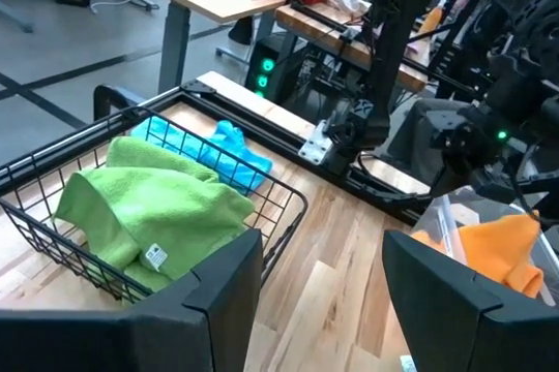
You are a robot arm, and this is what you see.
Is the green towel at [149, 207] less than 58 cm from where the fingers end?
Yes
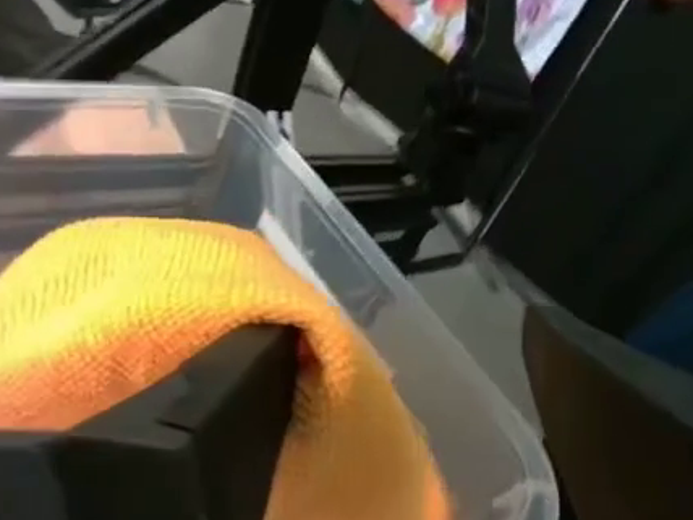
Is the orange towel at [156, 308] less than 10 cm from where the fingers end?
Yes
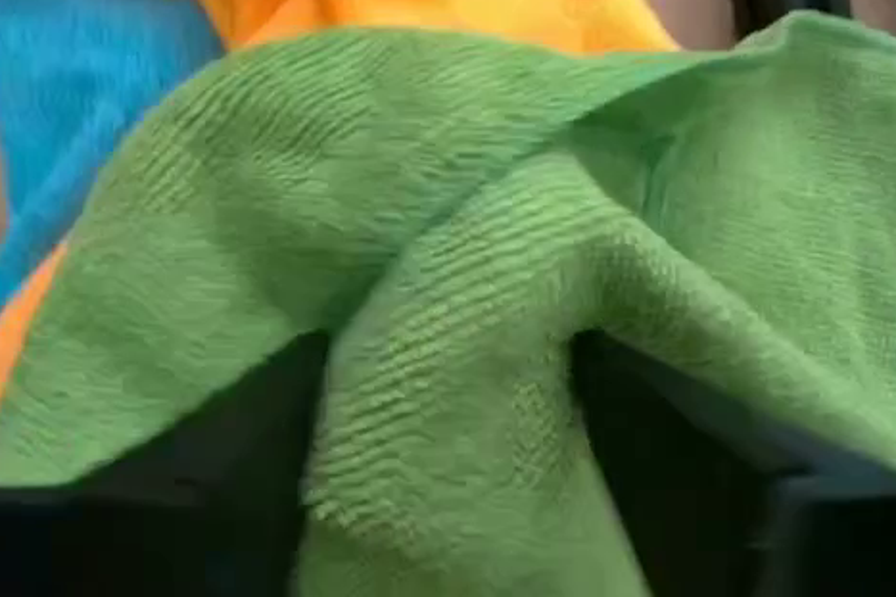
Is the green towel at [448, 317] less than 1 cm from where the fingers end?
No
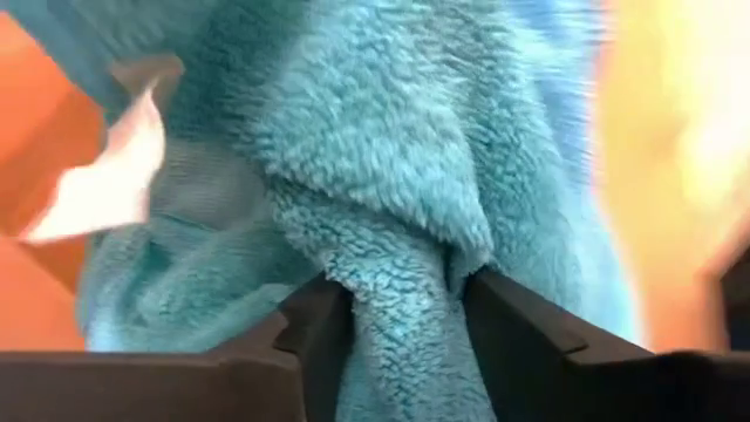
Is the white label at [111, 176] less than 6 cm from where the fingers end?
No
